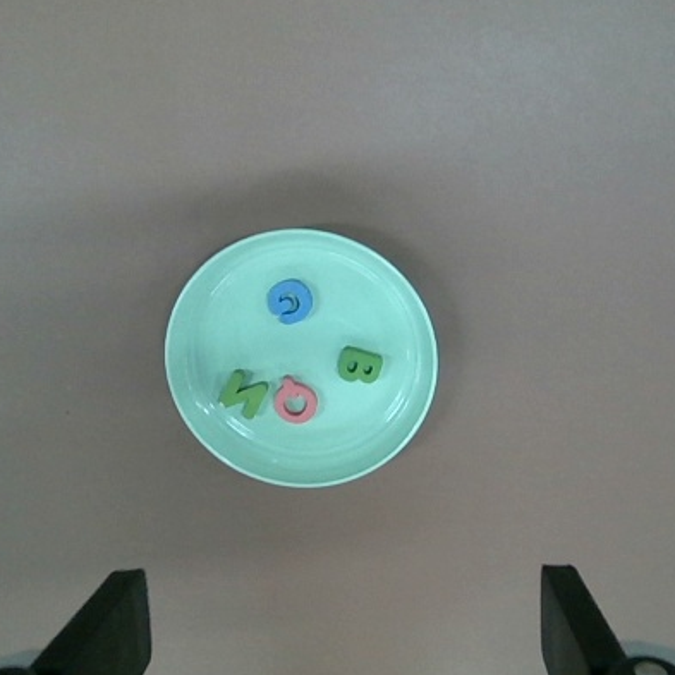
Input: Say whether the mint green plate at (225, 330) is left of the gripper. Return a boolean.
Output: true
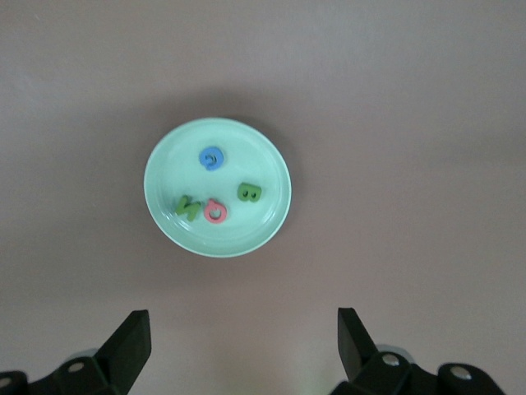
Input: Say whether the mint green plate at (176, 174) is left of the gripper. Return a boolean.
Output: true
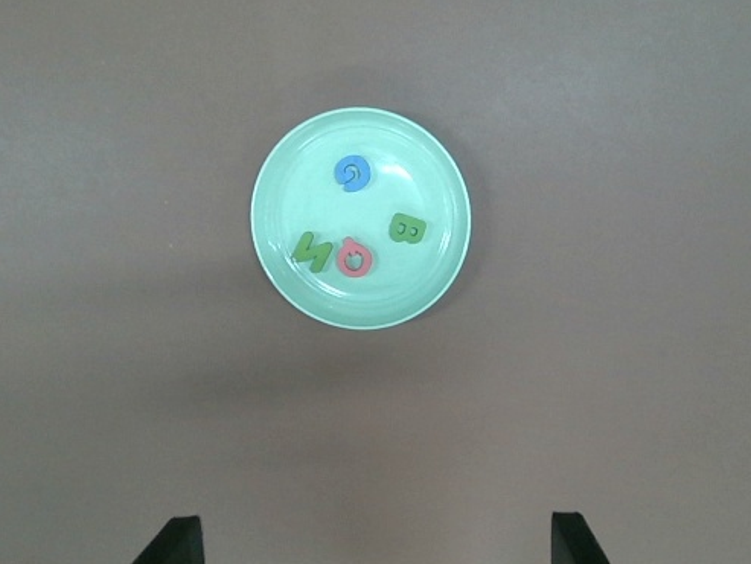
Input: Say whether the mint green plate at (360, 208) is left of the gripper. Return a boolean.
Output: true
